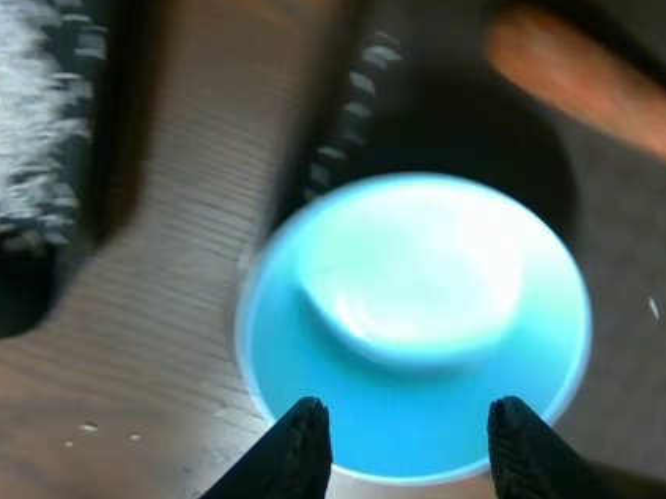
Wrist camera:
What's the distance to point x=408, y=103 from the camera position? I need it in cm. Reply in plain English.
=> The camera is separated from point x=408, y=103 by 19.2 cm.
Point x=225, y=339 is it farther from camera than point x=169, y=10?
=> Yes.
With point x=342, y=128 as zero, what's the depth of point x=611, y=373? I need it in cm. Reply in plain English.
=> Depth-wise, point x=611, y=373 exceeds point x=342, y=128 by 3.1 cm.
